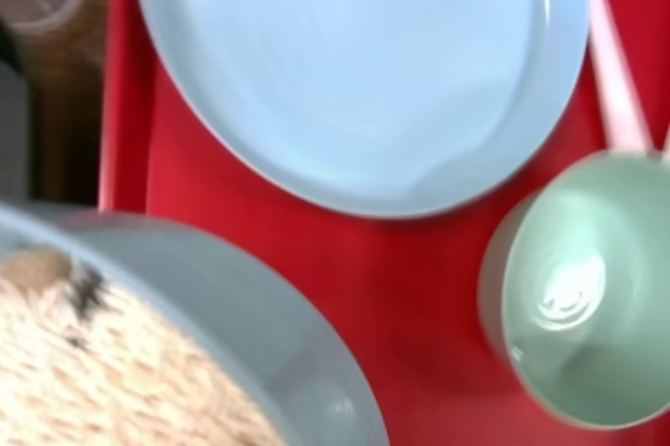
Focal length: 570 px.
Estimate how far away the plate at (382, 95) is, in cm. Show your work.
Real span ≈ 16.0 cm
Opposite edges: (189, 103), (567, 103)
Span in pixels = 567 - 189 = 378 px
Depth = focal length * real span / span in pixels = 570 * 16.0 / 378 = 24.1 cm
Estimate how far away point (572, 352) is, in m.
0.291
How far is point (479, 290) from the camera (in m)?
0.264
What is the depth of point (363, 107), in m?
0.245
